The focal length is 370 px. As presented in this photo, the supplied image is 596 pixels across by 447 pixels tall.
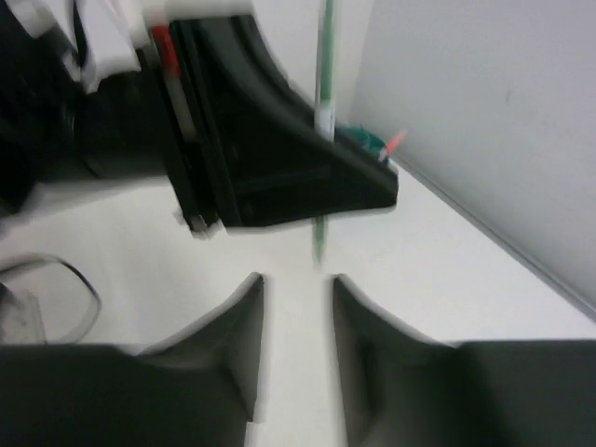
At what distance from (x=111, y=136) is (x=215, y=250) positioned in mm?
416

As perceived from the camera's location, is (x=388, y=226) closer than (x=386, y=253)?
No

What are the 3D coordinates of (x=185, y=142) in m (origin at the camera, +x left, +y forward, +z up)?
(0.053, 0.165, 0.038)

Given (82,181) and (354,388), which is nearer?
(354,388)

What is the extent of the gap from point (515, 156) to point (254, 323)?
0.708 m

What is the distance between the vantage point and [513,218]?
2.321 feet

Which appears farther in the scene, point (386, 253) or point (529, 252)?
point (529, 252)

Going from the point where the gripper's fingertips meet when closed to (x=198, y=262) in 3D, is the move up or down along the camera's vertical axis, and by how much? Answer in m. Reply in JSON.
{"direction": "down", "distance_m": 0.032}

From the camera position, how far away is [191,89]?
0.497 feet

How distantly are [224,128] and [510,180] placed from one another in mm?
680

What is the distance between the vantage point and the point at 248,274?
0.558 metres

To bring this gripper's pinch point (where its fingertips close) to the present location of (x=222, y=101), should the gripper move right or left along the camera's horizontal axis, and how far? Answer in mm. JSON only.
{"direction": "left", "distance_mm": 33}

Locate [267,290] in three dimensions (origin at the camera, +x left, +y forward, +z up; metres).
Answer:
(0.052, 0.543, -0.095)

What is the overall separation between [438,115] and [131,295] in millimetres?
677

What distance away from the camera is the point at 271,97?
0.164 m

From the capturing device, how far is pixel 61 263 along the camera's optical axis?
0.533 meters

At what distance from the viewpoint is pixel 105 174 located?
0.632 feet

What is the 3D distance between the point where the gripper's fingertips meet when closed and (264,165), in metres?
0.059

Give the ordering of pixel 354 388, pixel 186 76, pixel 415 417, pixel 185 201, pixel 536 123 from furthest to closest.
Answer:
pixel 536 123 → pixel 185 201 → pixel 186 76 → pixel 354 388 → pixel 415 417

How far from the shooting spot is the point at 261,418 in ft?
1.379

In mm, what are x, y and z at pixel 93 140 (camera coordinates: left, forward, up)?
(105, 182, 43)

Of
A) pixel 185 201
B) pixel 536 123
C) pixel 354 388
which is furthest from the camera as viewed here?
pixel 536 123

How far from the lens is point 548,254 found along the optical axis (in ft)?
2.200

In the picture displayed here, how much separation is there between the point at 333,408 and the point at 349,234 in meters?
0.291

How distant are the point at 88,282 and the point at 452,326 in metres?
0.527

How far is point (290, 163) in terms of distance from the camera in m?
0.171

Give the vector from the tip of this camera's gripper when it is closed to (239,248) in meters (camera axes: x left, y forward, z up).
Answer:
(0.099, 0.442, -0.012)
